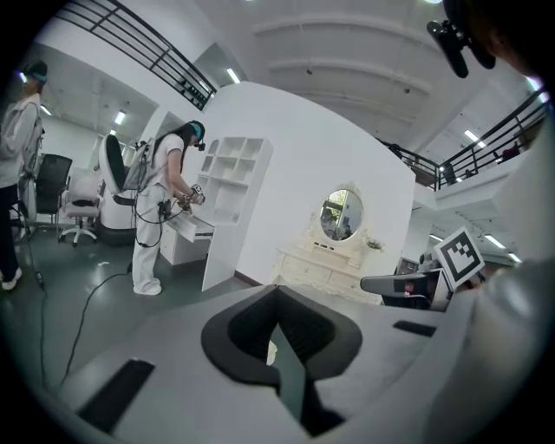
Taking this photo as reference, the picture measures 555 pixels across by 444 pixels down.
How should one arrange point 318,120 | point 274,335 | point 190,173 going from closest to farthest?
1. point 274,335
2. point 318,120
3. point 190,173

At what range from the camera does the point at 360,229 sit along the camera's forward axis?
127.6cm

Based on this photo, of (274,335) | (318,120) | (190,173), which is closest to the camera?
(274,335)

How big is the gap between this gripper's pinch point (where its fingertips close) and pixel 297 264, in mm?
978

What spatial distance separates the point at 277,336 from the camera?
96.1 cm

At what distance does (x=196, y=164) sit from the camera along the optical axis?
2.12 meters

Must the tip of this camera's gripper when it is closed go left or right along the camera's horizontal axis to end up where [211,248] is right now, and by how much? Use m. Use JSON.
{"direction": "left", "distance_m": 0.646}

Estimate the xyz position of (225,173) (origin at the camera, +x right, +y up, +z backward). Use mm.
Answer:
(-795, 767, -1901)

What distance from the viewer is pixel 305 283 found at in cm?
101.1

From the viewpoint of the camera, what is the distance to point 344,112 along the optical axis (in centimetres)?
429.0

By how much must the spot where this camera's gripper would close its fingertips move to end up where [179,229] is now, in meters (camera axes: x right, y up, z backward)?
(-0.890, -0.013, -0.913)

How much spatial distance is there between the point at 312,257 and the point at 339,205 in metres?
0.65

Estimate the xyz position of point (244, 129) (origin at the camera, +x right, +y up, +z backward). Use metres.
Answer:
(-0.523, 1.522, -1.864)

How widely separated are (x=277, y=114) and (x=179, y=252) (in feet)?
7.96

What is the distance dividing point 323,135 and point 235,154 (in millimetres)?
1313

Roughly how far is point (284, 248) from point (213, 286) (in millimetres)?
984

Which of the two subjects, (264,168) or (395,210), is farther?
(264,168)

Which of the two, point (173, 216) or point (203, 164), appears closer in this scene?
point (173, 216)

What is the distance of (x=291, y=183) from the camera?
1.56 m

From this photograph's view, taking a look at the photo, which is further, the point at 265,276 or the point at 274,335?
the point at 265,276

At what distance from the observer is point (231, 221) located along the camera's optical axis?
1.56 m

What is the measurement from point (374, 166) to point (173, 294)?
2.53 meters

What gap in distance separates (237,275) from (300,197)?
1.36m

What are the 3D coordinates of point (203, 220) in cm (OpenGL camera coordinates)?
(-74.0, 1.3, -122.0)

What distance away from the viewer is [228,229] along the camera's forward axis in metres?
1.36

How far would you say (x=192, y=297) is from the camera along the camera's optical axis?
1.05 metres

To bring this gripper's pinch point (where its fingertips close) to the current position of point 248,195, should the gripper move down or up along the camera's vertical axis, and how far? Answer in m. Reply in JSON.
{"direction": "up", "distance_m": 0.366}
